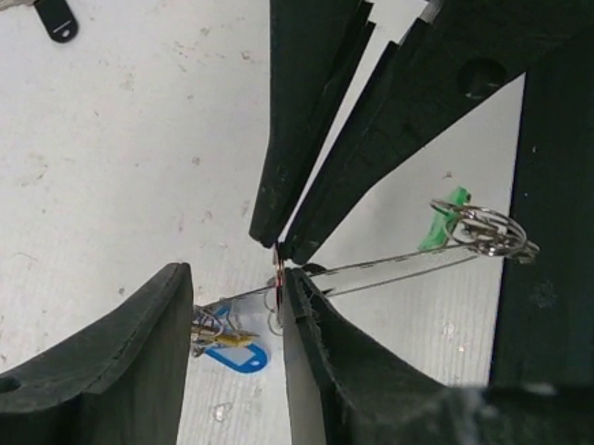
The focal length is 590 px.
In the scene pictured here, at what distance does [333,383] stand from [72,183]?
341 millimetres

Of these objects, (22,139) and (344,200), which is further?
(22,139)

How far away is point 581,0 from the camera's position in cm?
8.4

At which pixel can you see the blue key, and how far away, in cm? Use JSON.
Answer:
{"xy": [237, 357], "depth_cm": 35.1}

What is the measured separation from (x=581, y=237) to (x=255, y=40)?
0.235m

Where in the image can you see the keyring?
[279, 282]

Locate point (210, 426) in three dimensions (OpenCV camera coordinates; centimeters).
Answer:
(-5.1, 11.9, 34.4)

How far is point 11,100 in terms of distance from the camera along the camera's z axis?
1.284 feet

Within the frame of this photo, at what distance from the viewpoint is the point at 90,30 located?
398 mm

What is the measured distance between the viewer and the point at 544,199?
1.175 feet

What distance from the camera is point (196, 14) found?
0.395 m

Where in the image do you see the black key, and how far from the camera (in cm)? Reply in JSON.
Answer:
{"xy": [48, 8], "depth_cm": 39.9}

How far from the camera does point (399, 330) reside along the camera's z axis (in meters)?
0.349

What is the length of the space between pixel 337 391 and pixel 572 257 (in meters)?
0.318

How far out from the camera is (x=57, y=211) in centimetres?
37.5

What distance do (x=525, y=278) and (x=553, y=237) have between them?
30 millimetres

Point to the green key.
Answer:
[442, 223]

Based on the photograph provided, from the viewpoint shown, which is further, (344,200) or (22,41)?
(22,41)

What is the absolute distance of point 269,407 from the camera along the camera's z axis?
345 millimetres

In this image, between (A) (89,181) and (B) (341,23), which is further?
(A) (89,181)

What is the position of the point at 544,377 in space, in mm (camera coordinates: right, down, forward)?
(137, 86, 339)
